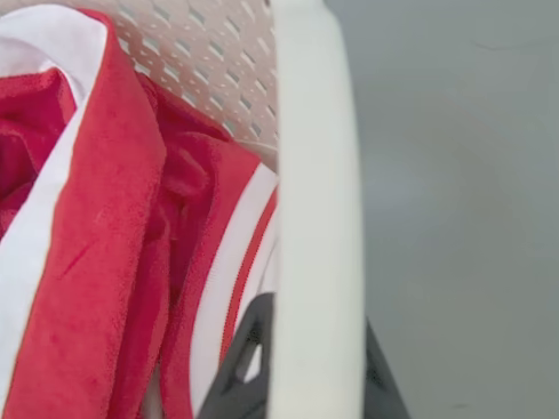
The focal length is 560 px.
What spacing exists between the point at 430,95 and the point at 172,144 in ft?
0.899

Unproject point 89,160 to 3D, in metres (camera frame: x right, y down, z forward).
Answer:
(-0.062, -0.016, 0.188)

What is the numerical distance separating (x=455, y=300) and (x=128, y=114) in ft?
0.869

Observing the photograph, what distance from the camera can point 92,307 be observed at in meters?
0.180

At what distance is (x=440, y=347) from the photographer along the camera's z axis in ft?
1.212

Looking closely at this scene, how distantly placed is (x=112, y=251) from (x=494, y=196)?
29.7 centimetres

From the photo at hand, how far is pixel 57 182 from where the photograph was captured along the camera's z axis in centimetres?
18.4

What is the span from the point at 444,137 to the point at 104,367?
12.61 inches

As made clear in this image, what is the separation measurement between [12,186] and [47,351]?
0.241 feet

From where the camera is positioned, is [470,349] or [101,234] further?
[470,349]

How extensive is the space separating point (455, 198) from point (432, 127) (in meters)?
0.059

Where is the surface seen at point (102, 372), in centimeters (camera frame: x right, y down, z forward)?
(-5.7, 5.2, 17.9)

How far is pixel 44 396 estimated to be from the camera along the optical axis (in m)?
0.170

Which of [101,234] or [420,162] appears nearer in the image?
[101,234]

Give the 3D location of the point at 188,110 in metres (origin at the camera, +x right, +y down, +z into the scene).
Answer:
(-0.036, -0.039, 0.227)

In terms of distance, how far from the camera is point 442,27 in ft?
1.470

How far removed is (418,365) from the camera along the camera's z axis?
14.51 inches

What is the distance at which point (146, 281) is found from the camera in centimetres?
19.9

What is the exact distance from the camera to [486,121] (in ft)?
1.368

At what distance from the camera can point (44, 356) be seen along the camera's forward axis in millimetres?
172
